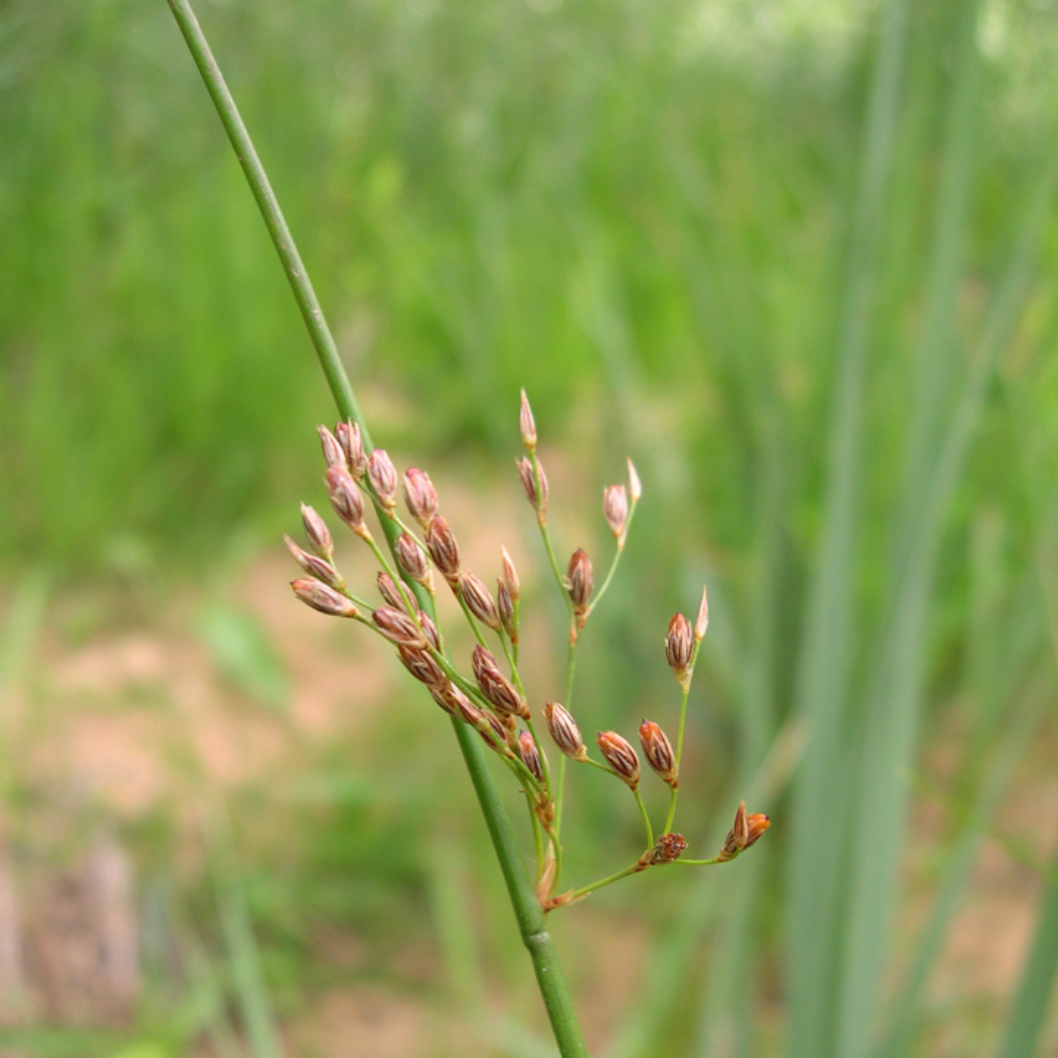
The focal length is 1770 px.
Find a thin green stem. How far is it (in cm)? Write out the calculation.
Pixel: (351, 412)
Edges: (182, 0), (579, 1051)
Apparent size = sqrt((579 - 182)^2 + (1051 - 0)^2) = 1123 px
Physical size ≈ 5.8 cm
Distance from the camera = focal length * physical size / apparent size = 1770 * 5.8 / 1123 = 9.1 cm
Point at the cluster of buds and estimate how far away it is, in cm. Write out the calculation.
Pixel: (490, 616)
Edges: (322, 426), (719, 858)
Apparent size = sqrt((719 - 322)^2 + (858 - 426)^2) = 587 px
Physical size ≈ 3.2 cm
Distance from the camera = focal length * physical size / apparent size = 1770 * 3.2 / 587 = 9.6 cm
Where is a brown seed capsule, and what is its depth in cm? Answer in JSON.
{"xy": [497, 685], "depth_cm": 9.6}
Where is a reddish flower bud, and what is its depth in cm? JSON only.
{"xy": [322, 598], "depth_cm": 9.7}
